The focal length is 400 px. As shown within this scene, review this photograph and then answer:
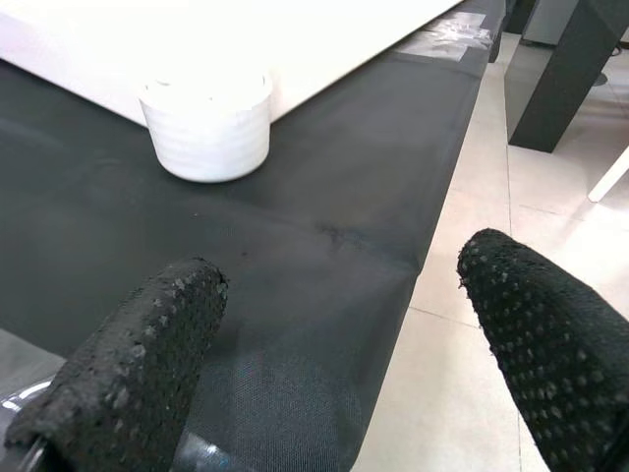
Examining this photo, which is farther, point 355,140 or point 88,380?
point 355,140

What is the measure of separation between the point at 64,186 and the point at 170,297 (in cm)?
16.5

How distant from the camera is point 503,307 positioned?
3.29 inches

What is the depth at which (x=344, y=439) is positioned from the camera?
12.6 centimetres

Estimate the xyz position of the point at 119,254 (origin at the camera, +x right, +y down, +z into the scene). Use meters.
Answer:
(-0.086, 0.008, 0.175)

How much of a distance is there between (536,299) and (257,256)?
0.414 ft

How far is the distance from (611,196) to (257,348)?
5.128 ft

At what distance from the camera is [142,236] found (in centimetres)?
18.3

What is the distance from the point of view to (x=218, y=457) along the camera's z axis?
122 millimetres

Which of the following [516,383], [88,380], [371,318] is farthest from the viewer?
[371,318]

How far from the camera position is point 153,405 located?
64 millimetres

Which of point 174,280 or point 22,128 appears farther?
point 22,128

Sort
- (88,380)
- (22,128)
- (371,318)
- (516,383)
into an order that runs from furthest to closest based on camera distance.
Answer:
(22,128), (371,318), (516,383), (88,380)

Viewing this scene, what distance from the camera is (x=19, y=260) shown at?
0.547 feet

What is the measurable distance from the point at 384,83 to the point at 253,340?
0.237m

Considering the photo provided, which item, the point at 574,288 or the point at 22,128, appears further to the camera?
the point at 22,128

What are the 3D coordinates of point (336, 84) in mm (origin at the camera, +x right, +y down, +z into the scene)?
(14, -114, 302)

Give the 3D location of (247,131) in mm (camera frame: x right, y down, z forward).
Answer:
(-34, -50, 192)

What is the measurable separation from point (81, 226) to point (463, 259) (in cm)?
16.8

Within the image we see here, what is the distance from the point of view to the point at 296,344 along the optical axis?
15.2 centimetres

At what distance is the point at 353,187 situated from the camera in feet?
0.718

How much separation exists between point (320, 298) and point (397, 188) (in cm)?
8.5

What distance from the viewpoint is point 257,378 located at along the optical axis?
0.141 meters
